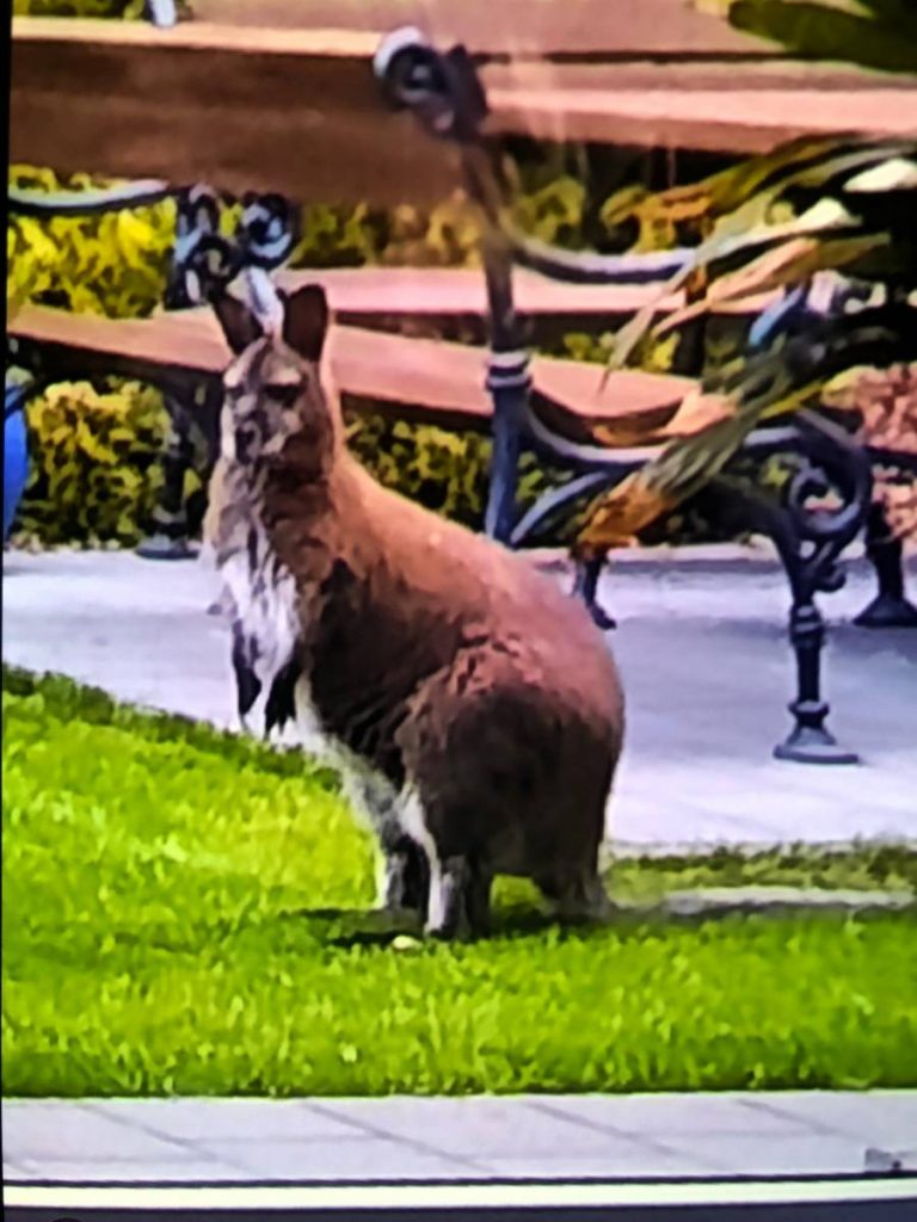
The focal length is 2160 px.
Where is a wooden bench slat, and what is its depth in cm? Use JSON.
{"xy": [369, 369], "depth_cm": 251.0}
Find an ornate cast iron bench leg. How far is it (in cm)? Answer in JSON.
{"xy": [811, 565], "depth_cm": 254.9}
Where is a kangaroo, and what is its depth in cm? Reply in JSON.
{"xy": [408, 647], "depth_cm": 252.2}
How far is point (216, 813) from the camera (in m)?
2.51
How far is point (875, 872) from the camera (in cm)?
254.5
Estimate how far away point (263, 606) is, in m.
2.51
